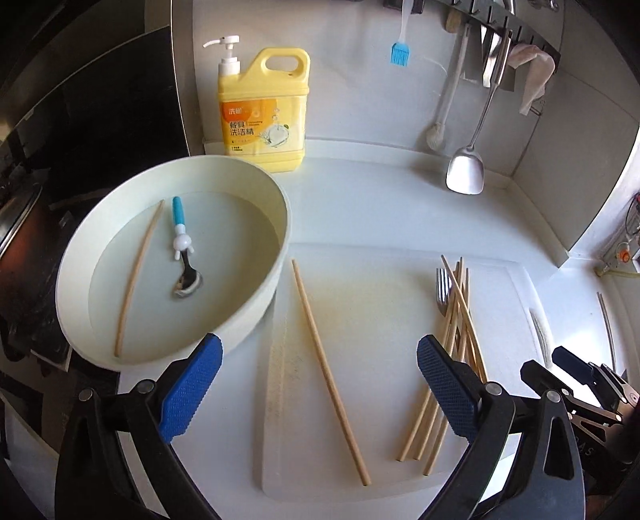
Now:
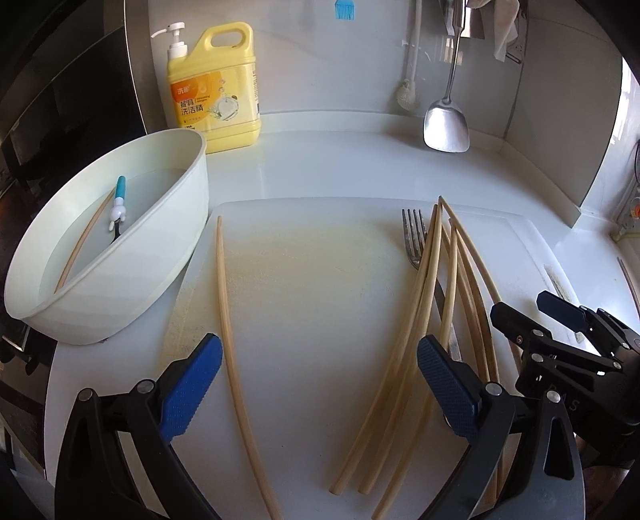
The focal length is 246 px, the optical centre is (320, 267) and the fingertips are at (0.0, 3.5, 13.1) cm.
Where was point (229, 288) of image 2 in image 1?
[317, 328]
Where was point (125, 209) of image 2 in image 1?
[190, 238]
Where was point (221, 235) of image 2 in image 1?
[300, 280]
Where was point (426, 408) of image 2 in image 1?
[443, 421]
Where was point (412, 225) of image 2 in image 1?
[441, 282]
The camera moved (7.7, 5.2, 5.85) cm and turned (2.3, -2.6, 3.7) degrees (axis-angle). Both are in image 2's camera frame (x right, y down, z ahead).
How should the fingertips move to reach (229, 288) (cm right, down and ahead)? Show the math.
In image 1: (317, 328)
Lens distortion: small
Without the rotation = (317, 328) rotated by (-2.3, 2.6, -3.7) degrees = (333, 338)
Disparity in x = 333 − 229 = 104 px
Pixels from centre = 333 − 320 = 13 px
Depth = (focal length × move right − pixels from centre × move ahead) / disparity = (246 × 7.7 − 13 × 5.85) / 104 = (1894.2 − 76.05) / 104 = 1818.15 / 104 = 17.5 cm
Right of the camera ≈ -6.8 cm
Down from the camera ≈ 1.6 cm
Offset = (right, down, depth) − fingertips = (-6.8, 1.6, 17.5) − (0.0, 3.5, 13.1) = (-6.8, -1.9, 4.4) cm
Between the fingers? no
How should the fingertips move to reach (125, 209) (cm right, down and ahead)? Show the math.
In image 1: (190, 238)
Lens distortion: too large to triangulate
Estimated depth ≈ 20.4 cm
Right of the camera ≈ -21.8 cm
Down from the camera ≈ -6.5 cm
Offset = (right, down, depth) − fingertips = (-21.8, -6.5, 20.4) − (0.0, 3.5, 13.1) = (-21.8, -10.0, 7.3) cm
Between the fingers? no
